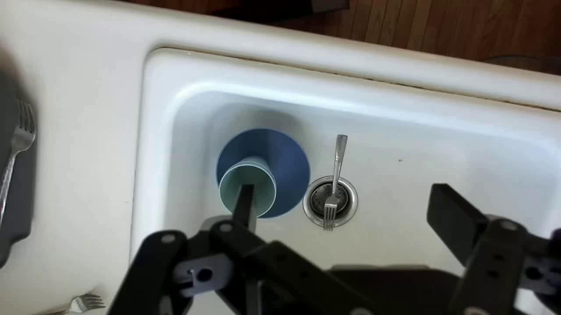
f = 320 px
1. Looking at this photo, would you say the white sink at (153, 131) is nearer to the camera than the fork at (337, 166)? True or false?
true
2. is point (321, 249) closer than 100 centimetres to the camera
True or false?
true
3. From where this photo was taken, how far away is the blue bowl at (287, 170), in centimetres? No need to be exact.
59 centimetres
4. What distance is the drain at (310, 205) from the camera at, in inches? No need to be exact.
27 inches
